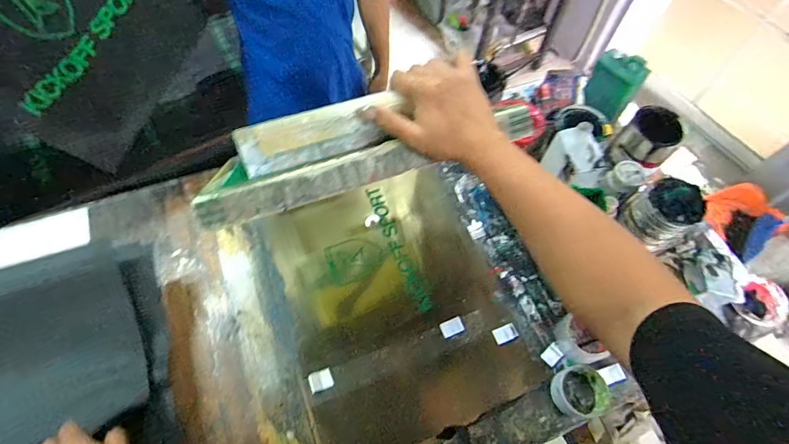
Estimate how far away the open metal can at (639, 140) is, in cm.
83.8
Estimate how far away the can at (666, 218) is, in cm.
78.2
